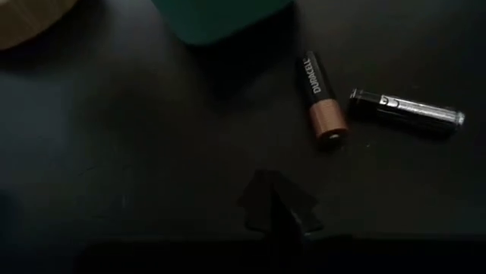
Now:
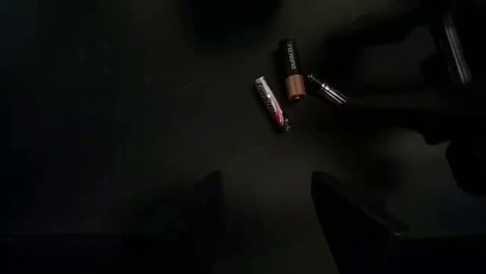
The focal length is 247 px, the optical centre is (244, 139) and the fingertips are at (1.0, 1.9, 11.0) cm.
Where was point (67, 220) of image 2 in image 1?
out of view
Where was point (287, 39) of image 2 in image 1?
[304, 55]
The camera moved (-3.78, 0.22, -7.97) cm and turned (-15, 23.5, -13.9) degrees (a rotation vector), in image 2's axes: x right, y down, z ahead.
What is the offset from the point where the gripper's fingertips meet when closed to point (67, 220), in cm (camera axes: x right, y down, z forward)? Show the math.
Match in image 1: out of view, so can't triangulate
Estimated depth: about 14.4 cm
Right of the camera = (x - centre x) * depth / focal length = (67 - 244) * 14.4 / 247 = -10.3 cm
Down from the camera = (y - centre y) * depth / focal length = (220 - 139) * 14.4 / 247 = 4.7 cm
Offset = (right, down, depth) - fingertips = (-10.3, 4.7, 14.4) - (1.0, 1.9, 11.0) = (-11.3, 2.8, 3.4) cm
Between the fingers? no
